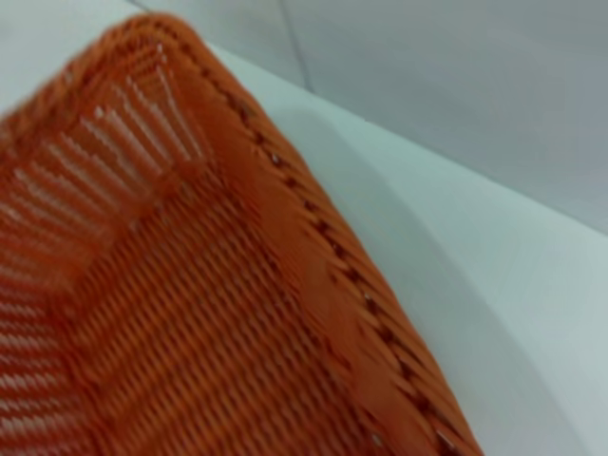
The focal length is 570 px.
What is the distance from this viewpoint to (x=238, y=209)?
1.253 ft

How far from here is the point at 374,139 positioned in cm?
38.1

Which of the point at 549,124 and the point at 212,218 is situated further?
the point at 212,218

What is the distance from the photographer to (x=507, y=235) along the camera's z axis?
0.336 metres

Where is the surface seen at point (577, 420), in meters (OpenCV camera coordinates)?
(0.135, 0.097, 0.294)

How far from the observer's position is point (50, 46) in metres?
0.487

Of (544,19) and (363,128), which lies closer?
(544,19)

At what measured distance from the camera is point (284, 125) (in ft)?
1.322

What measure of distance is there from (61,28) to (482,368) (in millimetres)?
433

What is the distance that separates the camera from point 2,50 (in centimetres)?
49.8

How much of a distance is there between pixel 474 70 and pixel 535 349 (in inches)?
5.90

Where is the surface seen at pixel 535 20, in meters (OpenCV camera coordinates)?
(0.090, -0.084, 0.233)

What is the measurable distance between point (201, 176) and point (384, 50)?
0.154 meters

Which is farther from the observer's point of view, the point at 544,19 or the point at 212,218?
the point at 212,218

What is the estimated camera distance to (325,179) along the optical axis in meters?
0.377

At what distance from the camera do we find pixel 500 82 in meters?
0.277

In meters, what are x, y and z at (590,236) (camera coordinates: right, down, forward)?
(0.157, 0.004, 0.327)

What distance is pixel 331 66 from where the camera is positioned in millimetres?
364

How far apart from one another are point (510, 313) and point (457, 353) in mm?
37

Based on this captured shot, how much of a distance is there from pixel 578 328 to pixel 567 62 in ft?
0.476

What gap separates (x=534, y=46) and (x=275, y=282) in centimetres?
19.7
